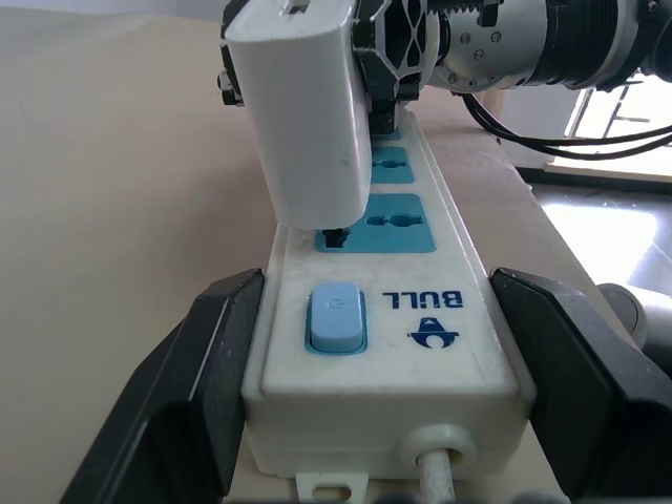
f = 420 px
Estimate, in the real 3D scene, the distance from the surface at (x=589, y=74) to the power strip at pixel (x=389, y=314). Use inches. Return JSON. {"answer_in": 8.2}
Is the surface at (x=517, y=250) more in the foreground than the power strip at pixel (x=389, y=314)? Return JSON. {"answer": false}
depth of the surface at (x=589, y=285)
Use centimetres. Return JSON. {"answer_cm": 16.1}
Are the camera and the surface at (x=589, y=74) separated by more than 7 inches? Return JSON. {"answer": true}
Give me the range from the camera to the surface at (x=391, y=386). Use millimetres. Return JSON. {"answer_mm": 78}
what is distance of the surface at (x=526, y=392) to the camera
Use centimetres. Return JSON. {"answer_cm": 7.5}
